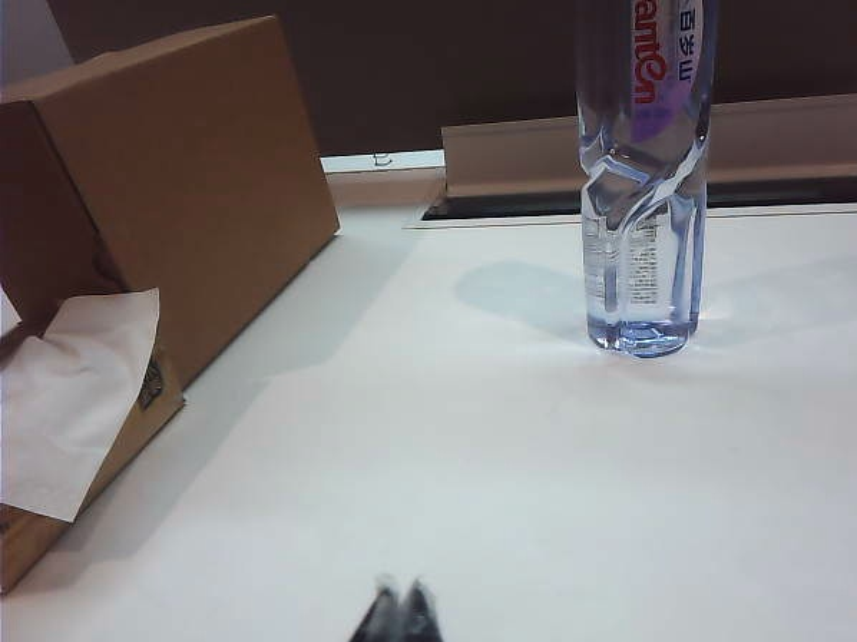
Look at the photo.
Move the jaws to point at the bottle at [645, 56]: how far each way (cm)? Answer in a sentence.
The offset is 7.9cm right and 4.0cm up.
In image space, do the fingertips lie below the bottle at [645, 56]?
Yes.
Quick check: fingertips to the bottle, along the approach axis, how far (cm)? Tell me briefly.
23.6cm more.
